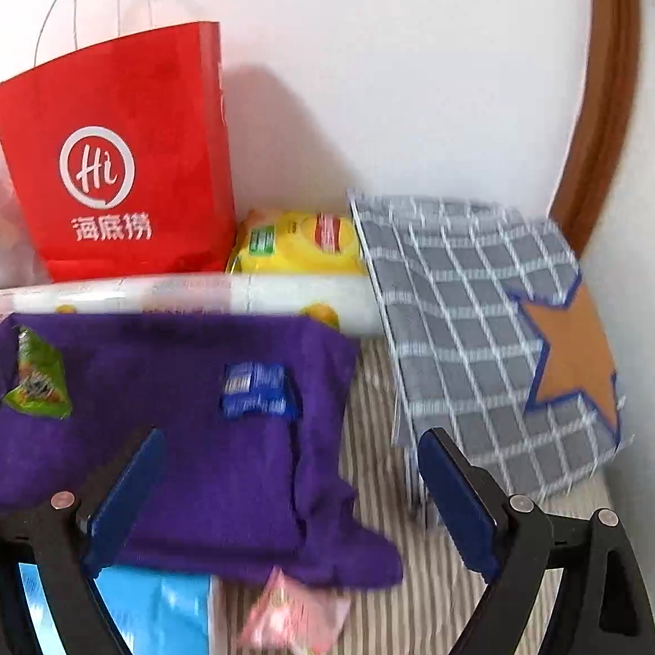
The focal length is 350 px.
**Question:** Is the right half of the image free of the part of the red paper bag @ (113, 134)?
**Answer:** yes

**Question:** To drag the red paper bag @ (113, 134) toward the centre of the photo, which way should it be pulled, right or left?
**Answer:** right

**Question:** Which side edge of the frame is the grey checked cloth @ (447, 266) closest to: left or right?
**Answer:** right

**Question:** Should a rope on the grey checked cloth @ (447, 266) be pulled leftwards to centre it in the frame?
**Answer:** yes

